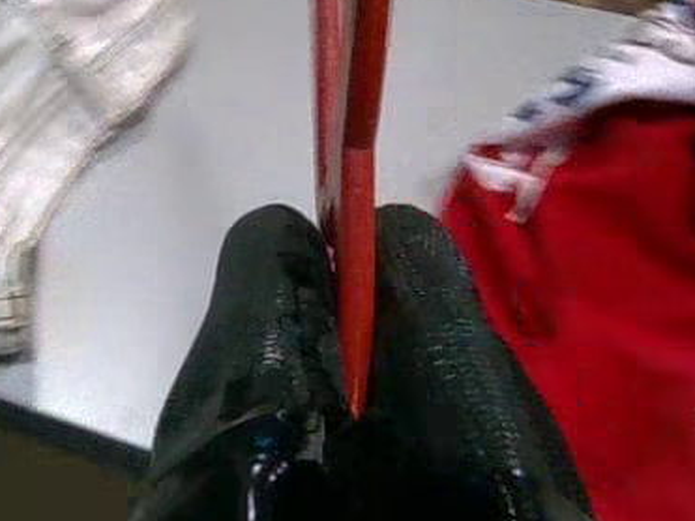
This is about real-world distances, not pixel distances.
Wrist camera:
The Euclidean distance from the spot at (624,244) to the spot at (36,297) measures 242 millimeters.
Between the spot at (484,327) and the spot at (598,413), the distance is 206 millimeters.
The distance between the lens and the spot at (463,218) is 378 millimeters.
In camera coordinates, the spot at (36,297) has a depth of 292 millimeters.
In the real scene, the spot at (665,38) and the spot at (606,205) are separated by 108 millimeters, point to point.
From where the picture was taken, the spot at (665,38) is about 392 millimeters away.
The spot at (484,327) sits 71 millimeters from the camera.
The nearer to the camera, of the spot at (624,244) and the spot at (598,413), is the spot at (598,413).
